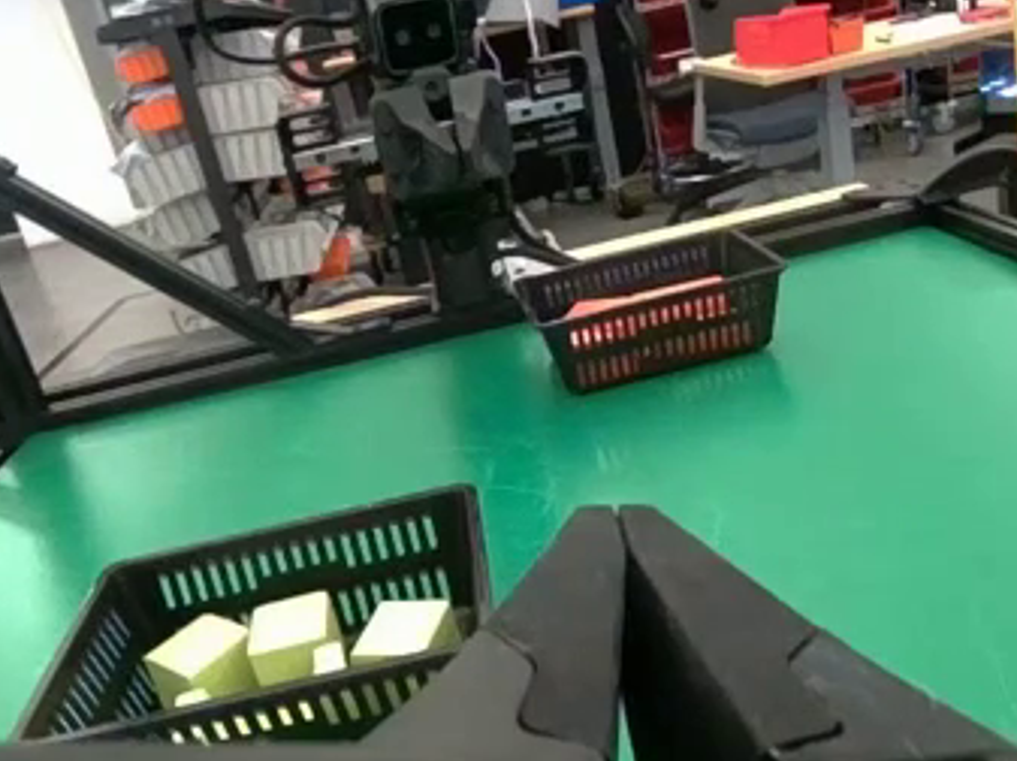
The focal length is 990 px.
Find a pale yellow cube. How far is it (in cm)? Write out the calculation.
Position in the image: (402, 623)
Endpoints: (361, 637), (452, 617)
Size in pixels = √((452 − 361)² + (637 − 617)²) = 93 px
True size ≈ 3.3 cm
Depth = focal length × true size ÷ size in pixels = 990 × 3.3 ÷ 93 = 35.1 cm
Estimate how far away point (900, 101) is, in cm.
485.6
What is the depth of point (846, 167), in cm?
284.3
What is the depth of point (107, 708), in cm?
34.2
